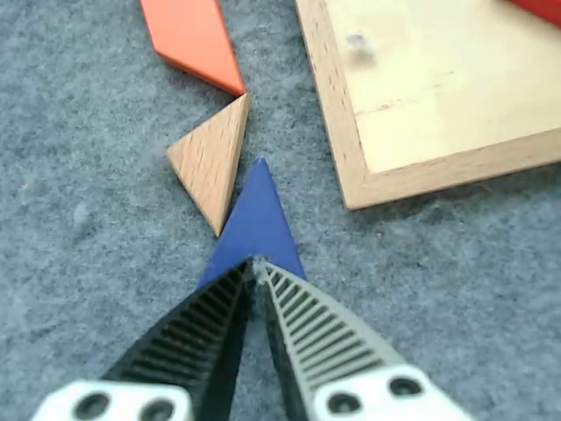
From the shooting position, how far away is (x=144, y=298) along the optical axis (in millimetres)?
141

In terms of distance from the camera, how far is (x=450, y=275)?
12.8 cm

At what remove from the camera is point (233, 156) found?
0.132m

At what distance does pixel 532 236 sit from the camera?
4.95 inches

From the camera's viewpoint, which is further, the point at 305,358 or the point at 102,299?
the point at 102,299

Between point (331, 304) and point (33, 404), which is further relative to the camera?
point (33, 404)

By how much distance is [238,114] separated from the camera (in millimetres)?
131

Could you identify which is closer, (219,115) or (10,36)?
(219,115)

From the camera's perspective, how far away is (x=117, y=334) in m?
0.141

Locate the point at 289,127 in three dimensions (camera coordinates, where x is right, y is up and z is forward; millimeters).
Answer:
(3, 29, 138)

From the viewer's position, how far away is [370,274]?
0.431 ft

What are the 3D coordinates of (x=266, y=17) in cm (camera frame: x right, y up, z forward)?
(-0.5, 6.8, 14.1)

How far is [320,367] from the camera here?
8.2cm

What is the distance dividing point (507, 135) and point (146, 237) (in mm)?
125

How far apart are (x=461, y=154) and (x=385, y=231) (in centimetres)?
3.4

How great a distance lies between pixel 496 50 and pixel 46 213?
6.53 inches

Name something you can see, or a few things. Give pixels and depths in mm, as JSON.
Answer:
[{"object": "orange parallelogram", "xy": [189, 36], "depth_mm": 134}, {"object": "dark blue triangle", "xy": [256, 223], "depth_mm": 127}, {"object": "wooden triangle", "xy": [209, 167], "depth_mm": 131}]
